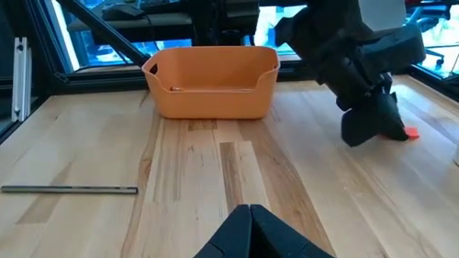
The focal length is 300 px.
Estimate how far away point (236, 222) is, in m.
0.09
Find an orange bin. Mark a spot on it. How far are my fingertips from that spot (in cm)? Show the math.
Where the fingertips would meet: pixel (252, 216), depth ~ 10.9 cm
Orange bin: pixel (211, 82), depth ~ 56.2 cm
Forward = object depth - fingertip depth = 56.2 - 10.9 = 45.3 cm
Right of the fingertips ~ -3.3 cm
Down from the fingertips ~ -17.6 cm
Distance = sqrt(forward**2 + right**2 + down**2) = sqrt(45.3**2 + (-3.3)**2 + (-17.6)**2) = 48.7 cm
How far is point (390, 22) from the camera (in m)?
0.29
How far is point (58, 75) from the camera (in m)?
0.57
